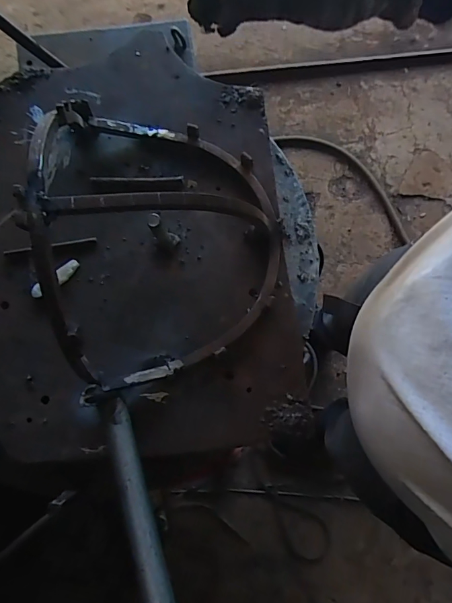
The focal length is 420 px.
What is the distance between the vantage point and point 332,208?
130.8 centimetres

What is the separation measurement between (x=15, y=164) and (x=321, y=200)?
1.040 m

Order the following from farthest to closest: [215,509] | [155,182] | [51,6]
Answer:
[51,6] → [215,509] → [155,182]

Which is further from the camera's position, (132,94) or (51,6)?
(51,6)

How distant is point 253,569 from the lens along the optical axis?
1.131m

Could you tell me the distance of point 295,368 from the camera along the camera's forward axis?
379 millimetres

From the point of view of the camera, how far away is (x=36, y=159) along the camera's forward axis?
29.1 cm

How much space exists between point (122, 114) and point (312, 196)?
96.5 cm

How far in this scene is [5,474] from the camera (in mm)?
383

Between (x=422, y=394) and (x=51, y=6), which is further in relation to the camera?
(x=51, y=6)

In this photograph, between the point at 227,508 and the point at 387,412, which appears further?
the point at 227,508

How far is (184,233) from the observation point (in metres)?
0.404

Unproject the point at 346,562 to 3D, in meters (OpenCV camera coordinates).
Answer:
(0.322, 0.699, 1.136)

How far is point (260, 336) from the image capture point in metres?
0.380

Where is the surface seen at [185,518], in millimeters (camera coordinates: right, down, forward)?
(-106, 564, 1102)

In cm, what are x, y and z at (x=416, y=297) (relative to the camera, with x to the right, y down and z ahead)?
(11.5, -0.3, 25.6)

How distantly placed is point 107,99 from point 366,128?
45.02 inches

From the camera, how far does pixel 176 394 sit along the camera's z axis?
14.85 inches

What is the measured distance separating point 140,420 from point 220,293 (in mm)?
133

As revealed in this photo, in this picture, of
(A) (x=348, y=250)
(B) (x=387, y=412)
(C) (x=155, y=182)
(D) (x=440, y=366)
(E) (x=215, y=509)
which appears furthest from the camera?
(A) (x=348, y=250)

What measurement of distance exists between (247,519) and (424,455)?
3.328ft

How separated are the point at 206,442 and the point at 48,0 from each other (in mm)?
1712

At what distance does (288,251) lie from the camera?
1.377 feet
